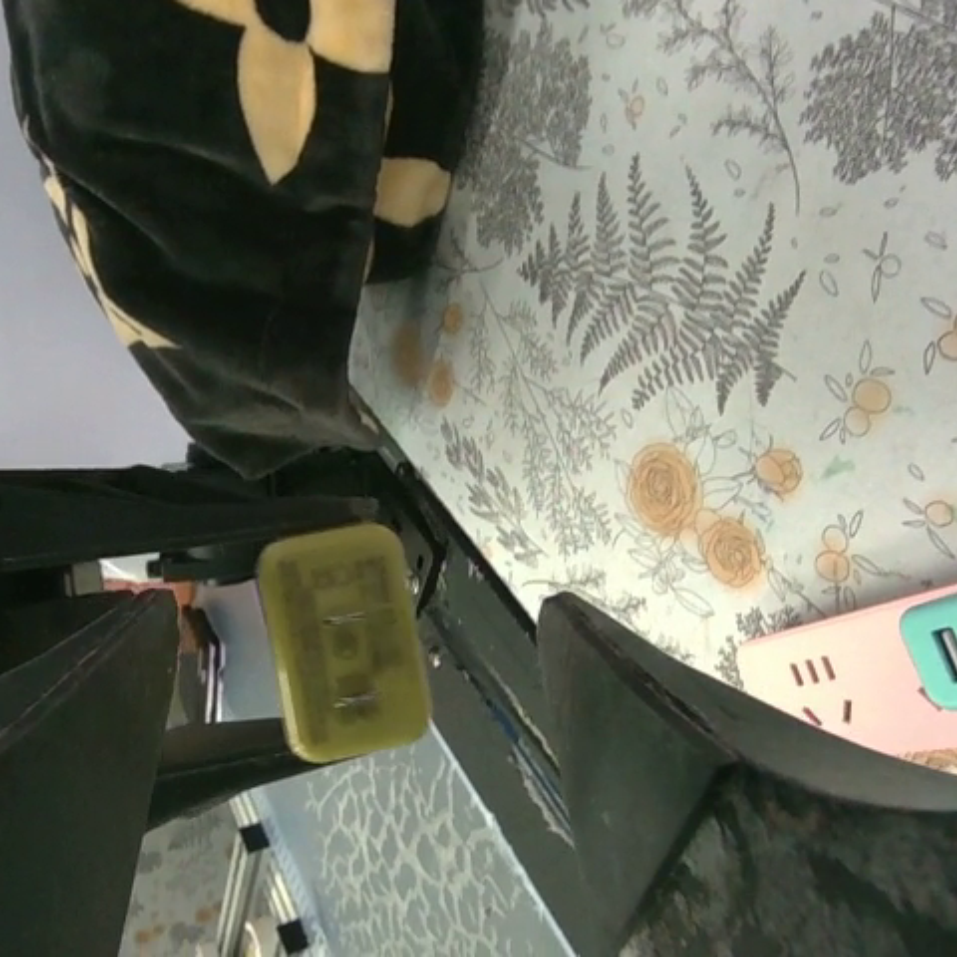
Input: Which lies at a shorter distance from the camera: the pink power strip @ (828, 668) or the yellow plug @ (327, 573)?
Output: yellow plug
